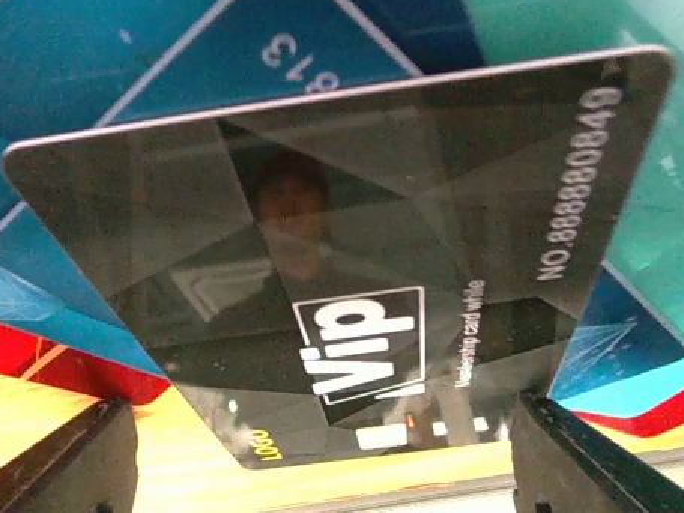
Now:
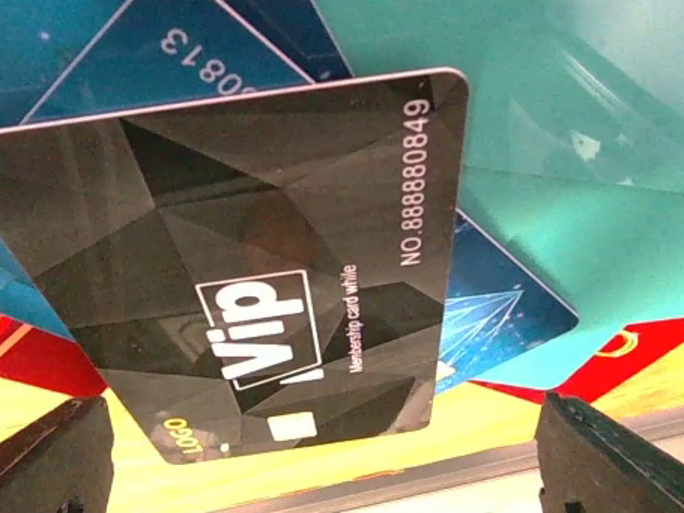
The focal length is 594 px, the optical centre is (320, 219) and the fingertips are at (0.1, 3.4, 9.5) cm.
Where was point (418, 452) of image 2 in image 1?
[476, 466]
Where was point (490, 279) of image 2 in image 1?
[600, 312]
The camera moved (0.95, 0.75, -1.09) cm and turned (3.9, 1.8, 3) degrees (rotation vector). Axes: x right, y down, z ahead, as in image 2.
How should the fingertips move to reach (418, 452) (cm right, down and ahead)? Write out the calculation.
Same point in image 1: (476, 466)
Lens distortion: small
With the camera's turn undone = (476, 466) rotated by (-3.9, -1.8, -3) degrees = (475, 504)
Shift in x = 475 - 418 = 57 px
Pixels from centre = 475 - 320 = 155 px
Depth = (focal length × move right - pixels from centre × move ahead) / shift = (594 × 0.95 - 155 × (-1.09)) / 57 = (564.3 - (-168.95)) / 57 = 733.25 / 57 = 12.9 cm
Right of the camera = (x - centre x) × depth / focal length = (418 - 320) × 12.9 / 594 = 2.1 cm
Down from the camera = (y - centre y) × depth / focal length = (452 - 219) × 12.9 / 594 = 5.1 cm
From the fingertips = (right, down, depth) - fingertips = (2.1, 5.1, 12.9) - (0.1, 3.4, 9.5) = (2.0, 1.7, 3.4) cm
Between the fingers? no
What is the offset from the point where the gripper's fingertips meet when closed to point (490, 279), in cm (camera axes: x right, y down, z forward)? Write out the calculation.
Same point in image 1: (600, 312)
Lens distortion: small
With the camera's turn undone = (600, 312) rotated by (-3.9, -1.8, -3) degrees = (586, 338)
Shift in x = 586 - 490 = 96 px
Pixels from centre = 586 - 320 = 266 px
Depth = (focal length × move right - pixels from centre × move ahead) / shift = (594 × 0.95 - 266 × (-1.09)) / 96 = (564.3 - (-289.94)) / 96 = 854.24 / 96 = 8.9 cm
Right of the camera = (x - centre x) × depth / focal length = (490 - 320) × 8.9 / 594 = 2.5 cm
Down from the camera = (y - centre y) × depth / focal length = (279 - 219) × 8.9 / 594 = 0.9 cm
From the fingertips = (right, down, depth) - fingertips = (2.5, 0.9, 8.9) - (0.1, 3.4, 9.5) = (2.4, -2.5, -0.6) cm
Between the fingers? no
